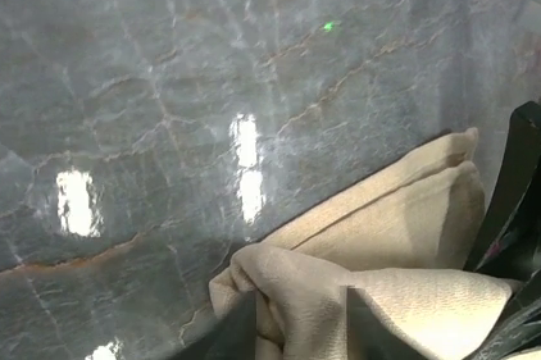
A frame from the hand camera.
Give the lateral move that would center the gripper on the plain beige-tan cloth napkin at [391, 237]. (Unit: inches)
Right: 1.6 inches

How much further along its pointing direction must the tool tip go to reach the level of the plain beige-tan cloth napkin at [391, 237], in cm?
6.9 centimeters

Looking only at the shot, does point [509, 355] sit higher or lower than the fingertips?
Lower

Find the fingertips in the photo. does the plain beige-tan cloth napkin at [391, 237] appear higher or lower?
Higher

